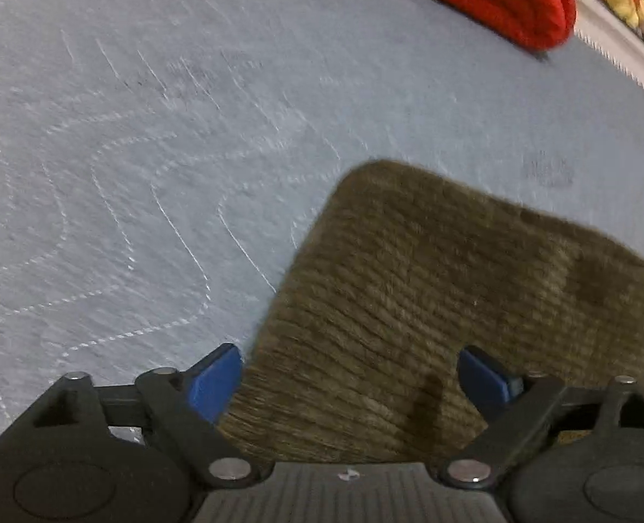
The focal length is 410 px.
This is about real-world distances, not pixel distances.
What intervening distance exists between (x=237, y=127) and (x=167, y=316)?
17.1 cm

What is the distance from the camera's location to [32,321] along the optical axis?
0.197 metres

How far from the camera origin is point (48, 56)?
294 mm

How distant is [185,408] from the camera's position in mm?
83

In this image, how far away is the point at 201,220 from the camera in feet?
0.880

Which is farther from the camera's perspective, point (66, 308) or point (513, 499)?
point (66, 308)

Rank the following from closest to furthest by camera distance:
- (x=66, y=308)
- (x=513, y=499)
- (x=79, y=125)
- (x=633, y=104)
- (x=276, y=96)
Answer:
(x=513, y=499) → (x=66, y=308) → (x=79, y=125) → (x=276, y=96) → (x=633, y=104)

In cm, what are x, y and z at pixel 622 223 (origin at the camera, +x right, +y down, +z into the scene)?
(43.5, -5.5, 47.6)

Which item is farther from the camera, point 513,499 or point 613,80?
point 613,80

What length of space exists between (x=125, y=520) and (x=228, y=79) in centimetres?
37.2

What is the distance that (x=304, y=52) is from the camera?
0.411m

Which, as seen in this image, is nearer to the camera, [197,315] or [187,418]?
[187,418]

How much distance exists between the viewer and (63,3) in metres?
0.337

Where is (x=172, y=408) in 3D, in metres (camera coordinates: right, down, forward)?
(-0.034, 0.032, 0.082)

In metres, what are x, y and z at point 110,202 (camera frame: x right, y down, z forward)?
(-0.145, -0.039, 0.251)

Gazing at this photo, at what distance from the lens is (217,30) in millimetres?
384

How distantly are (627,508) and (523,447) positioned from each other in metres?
0.026

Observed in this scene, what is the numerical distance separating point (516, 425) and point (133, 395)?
0.288 ft

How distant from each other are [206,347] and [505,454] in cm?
19.4

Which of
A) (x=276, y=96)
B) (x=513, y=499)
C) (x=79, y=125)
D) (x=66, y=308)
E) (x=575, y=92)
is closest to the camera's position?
(x=513, y=499)

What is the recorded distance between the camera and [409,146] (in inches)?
15.02

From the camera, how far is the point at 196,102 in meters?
0.321

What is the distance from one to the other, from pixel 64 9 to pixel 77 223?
1.030 feet
